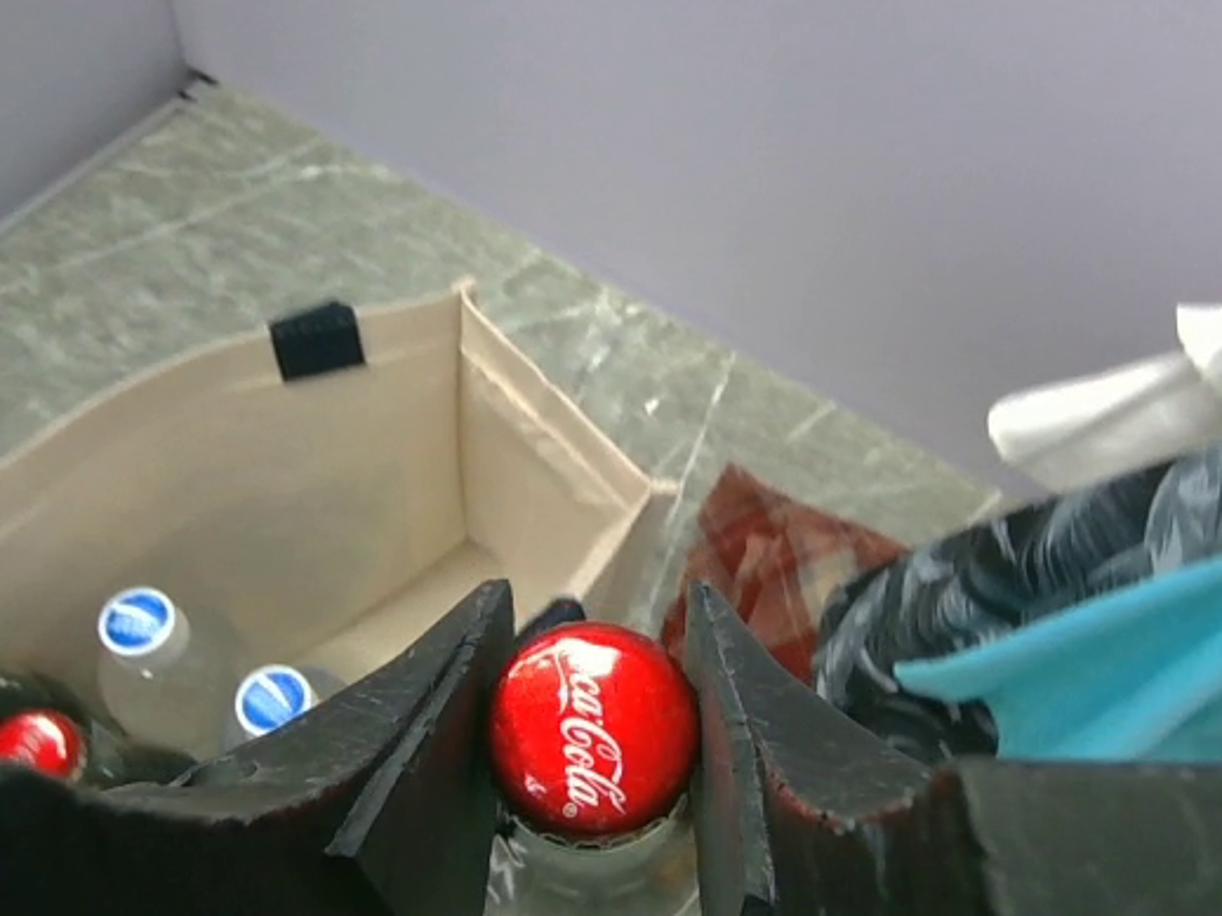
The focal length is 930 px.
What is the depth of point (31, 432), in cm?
64.0
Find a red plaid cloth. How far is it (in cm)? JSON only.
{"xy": [771, 552], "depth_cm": 64.4}
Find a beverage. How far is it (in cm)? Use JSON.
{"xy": [60, 747], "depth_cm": 28.3}
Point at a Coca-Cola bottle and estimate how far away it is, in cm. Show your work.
Location: (594, 731)
Edges: (500, 784), (686, 784)
Span in pixels = 686 − 500 = 186 px
Real span ≈ 2.3 cm
Distance from the camera = focal length × real span ÷ span in pixels = 930 × 2.3 ÷ 186 = 11.5 cm
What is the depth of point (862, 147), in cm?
59.6
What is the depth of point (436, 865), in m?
0.10
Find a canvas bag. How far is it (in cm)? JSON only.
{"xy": [326, 472], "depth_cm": 47.5}
